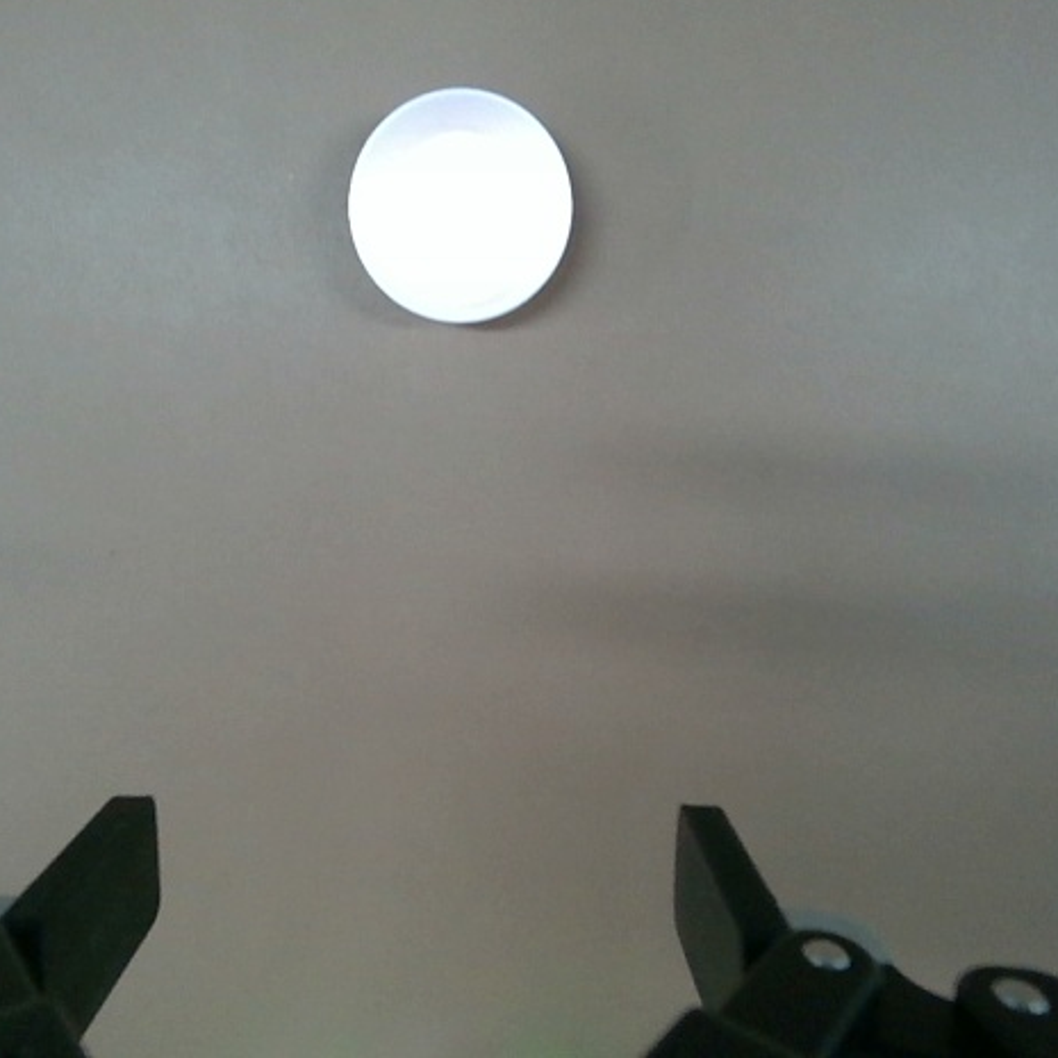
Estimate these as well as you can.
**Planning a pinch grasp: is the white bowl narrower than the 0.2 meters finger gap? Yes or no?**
Yes.

